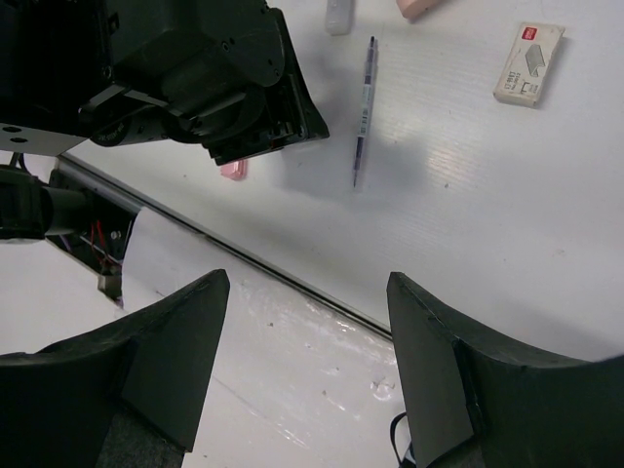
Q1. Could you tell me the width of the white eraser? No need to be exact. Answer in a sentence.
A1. To fit around the white eraser, the fingers should spread 0.03 m.

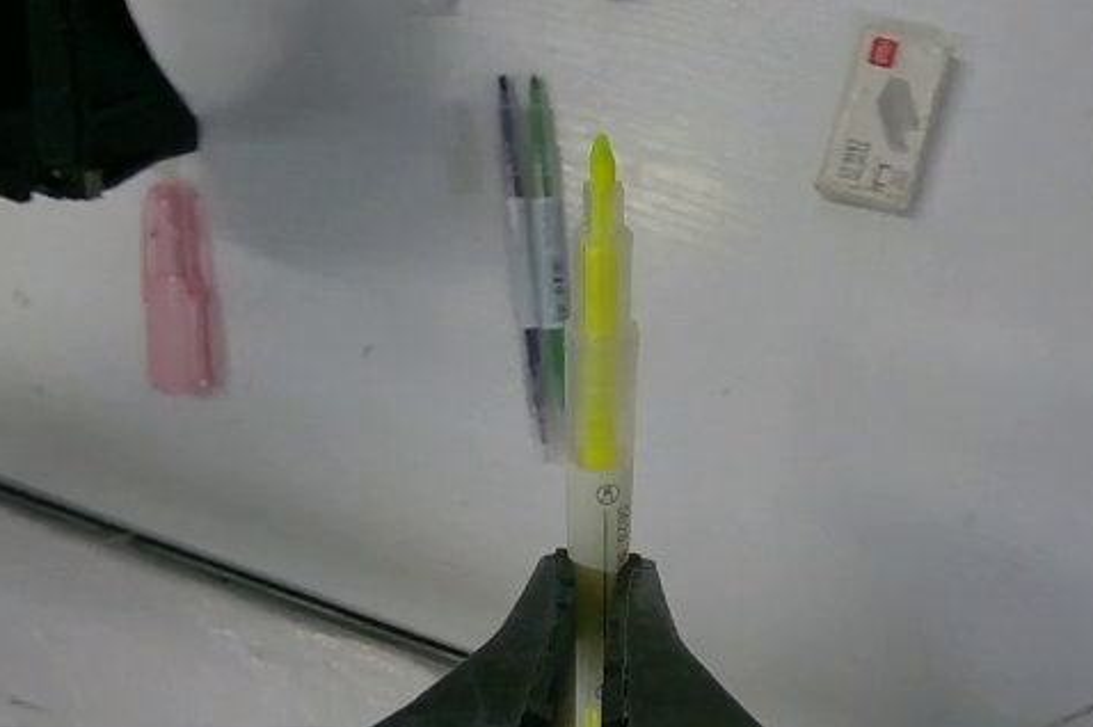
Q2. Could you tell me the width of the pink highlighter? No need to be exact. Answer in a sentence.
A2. To fit around the pink highlighter, the fingers should spread 0.03 m.

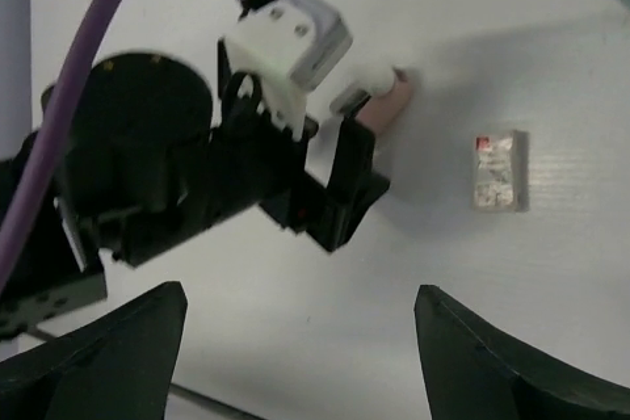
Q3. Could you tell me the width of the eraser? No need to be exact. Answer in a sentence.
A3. To fit around the eraser, the fingers should spread 0.04 m.

